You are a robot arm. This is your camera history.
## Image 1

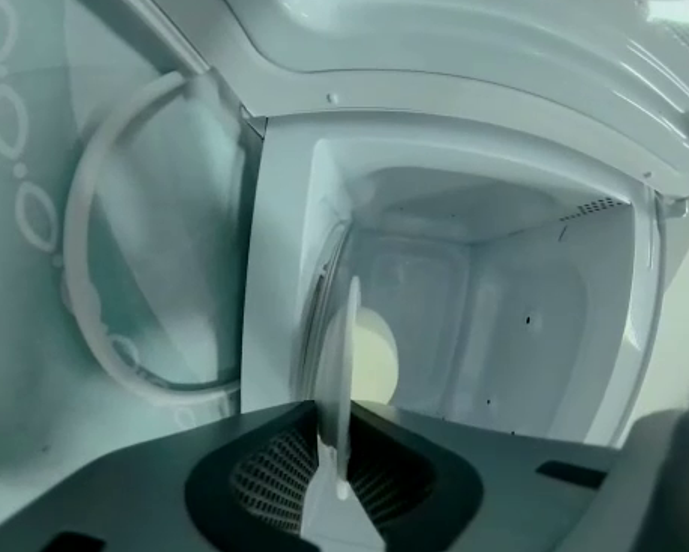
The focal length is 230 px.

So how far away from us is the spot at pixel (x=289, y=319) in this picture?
10.6 centimeters
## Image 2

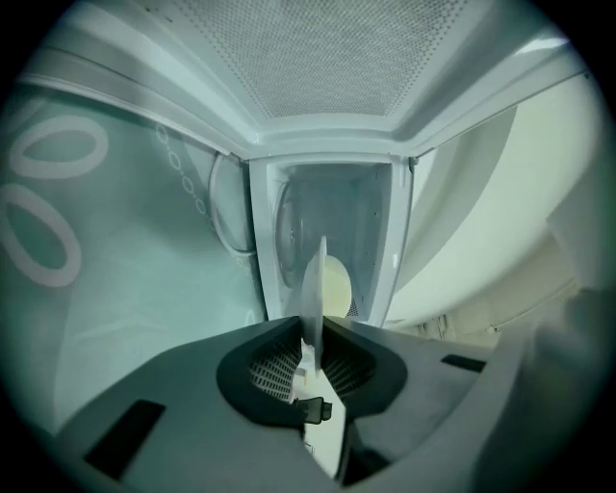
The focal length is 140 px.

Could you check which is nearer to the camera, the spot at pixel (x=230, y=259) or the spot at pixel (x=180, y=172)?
the spot at pixel (x=180, y=172)
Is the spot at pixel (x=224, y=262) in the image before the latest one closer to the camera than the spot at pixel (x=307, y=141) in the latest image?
yep
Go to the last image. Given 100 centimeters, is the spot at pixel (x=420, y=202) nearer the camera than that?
yep
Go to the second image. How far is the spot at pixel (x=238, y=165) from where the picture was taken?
18.8 centimeters
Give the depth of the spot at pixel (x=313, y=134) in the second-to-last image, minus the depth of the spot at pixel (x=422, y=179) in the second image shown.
-40.1 centimeters
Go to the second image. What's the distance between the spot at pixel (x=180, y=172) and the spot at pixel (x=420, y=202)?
84.4 centimeters
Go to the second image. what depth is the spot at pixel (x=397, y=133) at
11.2 centimeters
